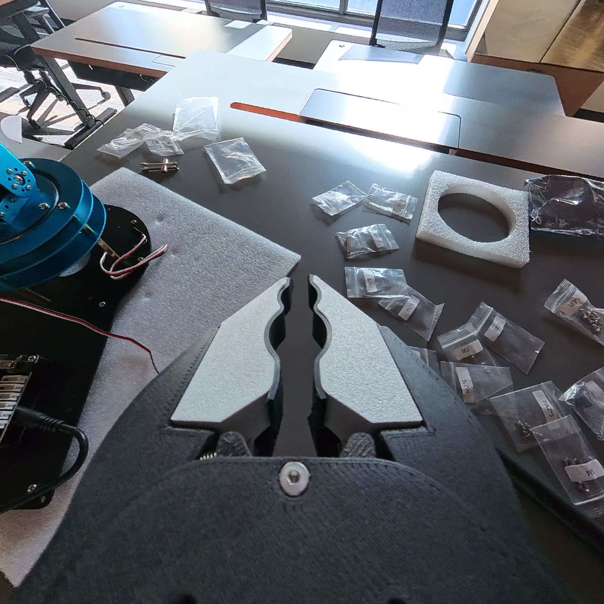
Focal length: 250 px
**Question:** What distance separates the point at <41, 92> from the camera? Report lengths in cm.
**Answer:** 202.9

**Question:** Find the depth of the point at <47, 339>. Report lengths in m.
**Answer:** 0.221

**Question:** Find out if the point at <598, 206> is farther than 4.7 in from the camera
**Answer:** Yes

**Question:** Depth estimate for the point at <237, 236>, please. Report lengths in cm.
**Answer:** 29.1

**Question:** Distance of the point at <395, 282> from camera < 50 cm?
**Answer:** Yes

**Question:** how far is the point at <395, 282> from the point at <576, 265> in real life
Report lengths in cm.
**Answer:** 21.5

